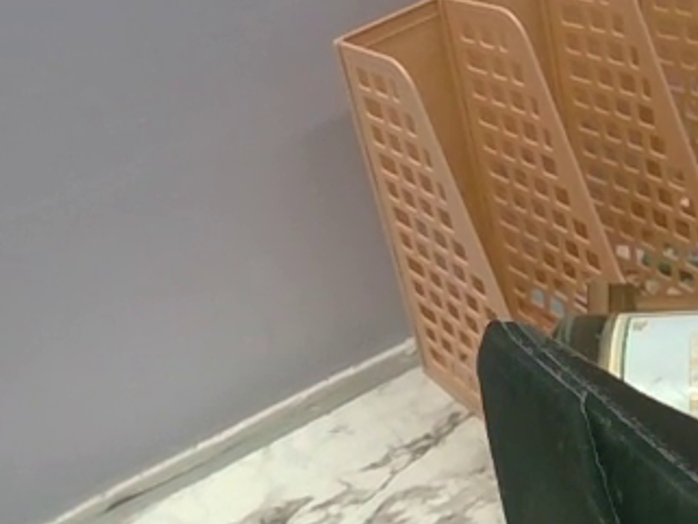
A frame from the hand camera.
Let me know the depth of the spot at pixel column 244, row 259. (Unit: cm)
Around 68.2 cm.
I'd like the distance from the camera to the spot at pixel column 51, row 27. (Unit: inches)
Around 21.8 in.
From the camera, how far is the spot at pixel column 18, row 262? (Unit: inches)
Around 23.8 in.
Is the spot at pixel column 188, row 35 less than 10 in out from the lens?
No.
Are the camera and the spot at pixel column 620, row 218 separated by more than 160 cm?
No.
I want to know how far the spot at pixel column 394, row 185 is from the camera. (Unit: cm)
Around 63.6 cm.
